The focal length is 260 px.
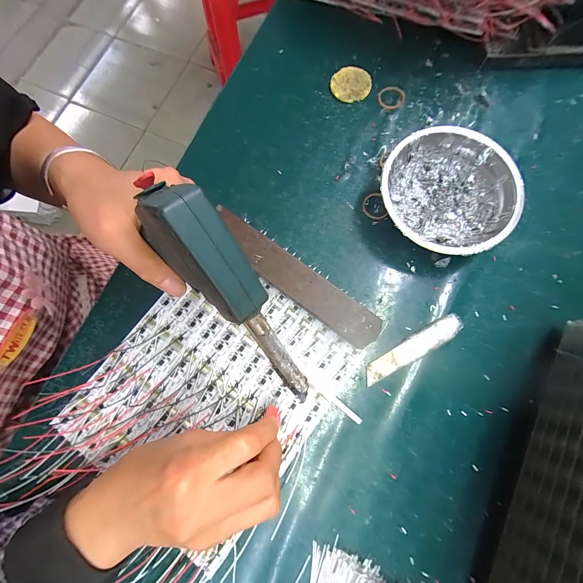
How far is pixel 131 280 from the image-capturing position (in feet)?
0.91

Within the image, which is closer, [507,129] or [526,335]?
[526,335]

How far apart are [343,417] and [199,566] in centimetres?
17.2

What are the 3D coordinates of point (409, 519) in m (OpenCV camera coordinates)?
(0.102, 0.198, 0.230)

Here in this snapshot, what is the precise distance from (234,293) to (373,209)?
0.651 ft

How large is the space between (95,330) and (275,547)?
261 mm

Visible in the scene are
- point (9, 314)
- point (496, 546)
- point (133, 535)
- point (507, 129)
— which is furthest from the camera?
point (507, 129)

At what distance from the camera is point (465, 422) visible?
24.1cm

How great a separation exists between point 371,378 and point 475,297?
13.2 centimetres

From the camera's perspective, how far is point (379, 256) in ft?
0.90

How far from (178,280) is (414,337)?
0.21 m

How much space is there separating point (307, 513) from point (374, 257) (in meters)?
0.24

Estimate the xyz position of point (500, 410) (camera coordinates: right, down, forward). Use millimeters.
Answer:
(191, 109, 242)

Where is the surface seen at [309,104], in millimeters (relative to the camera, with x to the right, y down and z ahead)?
(22, -224, 316)

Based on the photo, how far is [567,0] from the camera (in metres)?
0.26

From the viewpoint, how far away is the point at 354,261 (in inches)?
10.79

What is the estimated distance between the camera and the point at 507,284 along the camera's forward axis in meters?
0.26

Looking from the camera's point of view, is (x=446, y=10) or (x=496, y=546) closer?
(x=496, y=546)

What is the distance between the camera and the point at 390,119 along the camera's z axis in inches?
11.76

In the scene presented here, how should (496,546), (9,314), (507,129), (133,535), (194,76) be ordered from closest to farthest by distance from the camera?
(133,535) < (9,314) < (496,546) < (507,129) < (194,76)

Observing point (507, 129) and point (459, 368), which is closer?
point (459, 368)

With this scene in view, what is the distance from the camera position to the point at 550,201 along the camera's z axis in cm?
27.7

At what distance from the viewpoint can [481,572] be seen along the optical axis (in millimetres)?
221
